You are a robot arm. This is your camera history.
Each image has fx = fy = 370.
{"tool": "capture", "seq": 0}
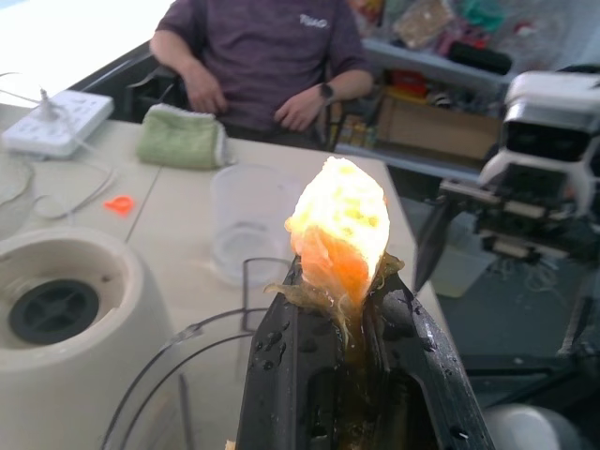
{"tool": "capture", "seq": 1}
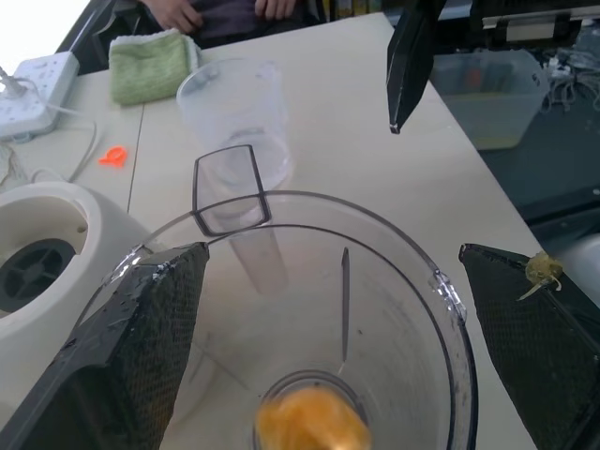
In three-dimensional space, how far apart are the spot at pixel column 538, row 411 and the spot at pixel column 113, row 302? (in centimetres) 8.1
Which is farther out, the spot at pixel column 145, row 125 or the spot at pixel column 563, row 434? spot at pixel column 145, row 125
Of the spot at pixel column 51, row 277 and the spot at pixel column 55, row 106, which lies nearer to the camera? spot at pixel column 51, row 277
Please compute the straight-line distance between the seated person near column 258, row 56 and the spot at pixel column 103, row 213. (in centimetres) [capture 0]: 64.6
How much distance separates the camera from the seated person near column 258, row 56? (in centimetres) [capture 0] 93.6
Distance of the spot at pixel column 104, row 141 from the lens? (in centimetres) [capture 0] 57.5
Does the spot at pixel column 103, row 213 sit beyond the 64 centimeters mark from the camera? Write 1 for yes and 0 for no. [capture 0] 0
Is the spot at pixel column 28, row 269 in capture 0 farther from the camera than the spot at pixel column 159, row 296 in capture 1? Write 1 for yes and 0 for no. 1
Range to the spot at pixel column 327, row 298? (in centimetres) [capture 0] 7.2
